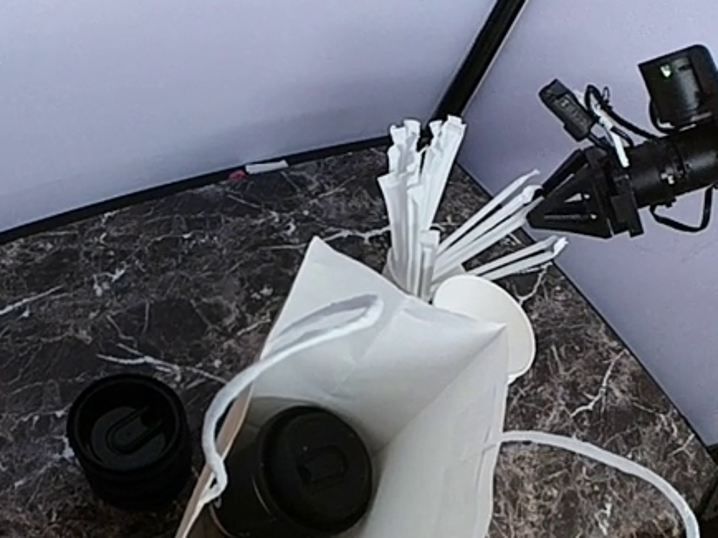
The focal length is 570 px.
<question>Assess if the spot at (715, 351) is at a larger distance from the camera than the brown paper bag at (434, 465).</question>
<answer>Yep</answer>
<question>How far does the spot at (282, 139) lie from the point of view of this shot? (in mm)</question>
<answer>Roughly 772 mm</answer>
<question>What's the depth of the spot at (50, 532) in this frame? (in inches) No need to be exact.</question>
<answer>Roughly 14 in</answer>
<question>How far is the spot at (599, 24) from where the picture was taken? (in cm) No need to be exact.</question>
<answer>Roughly 75 cm</answer>
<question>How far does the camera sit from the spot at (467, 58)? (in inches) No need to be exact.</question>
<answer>Roughly 36 in</answer>
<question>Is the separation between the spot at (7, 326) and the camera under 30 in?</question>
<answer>Yep</answer>
